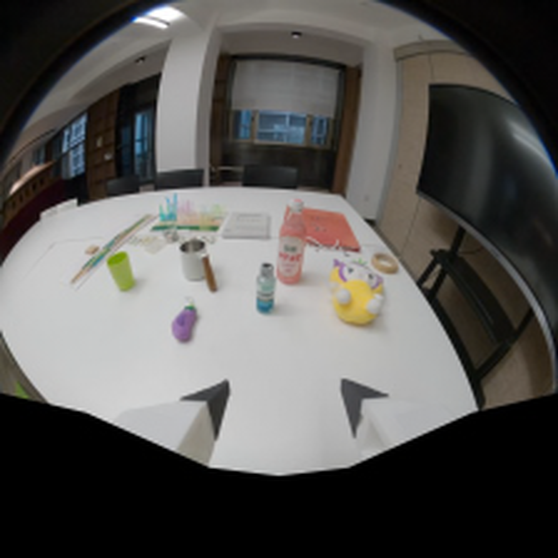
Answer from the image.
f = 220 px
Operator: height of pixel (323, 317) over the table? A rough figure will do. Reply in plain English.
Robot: It's 0.00 metres up.
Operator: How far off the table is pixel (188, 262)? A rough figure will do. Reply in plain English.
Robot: It's 0.06 metres up.
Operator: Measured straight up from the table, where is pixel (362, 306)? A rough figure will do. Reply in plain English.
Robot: Its height is 0.06 metres.
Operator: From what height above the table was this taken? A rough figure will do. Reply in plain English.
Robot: The camera is at 0.36 metres.
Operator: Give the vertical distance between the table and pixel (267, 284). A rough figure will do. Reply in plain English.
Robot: Its height is 0.08 metres.
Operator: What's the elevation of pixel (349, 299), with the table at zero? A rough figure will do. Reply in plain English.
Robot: Its height is 0.06 metres.
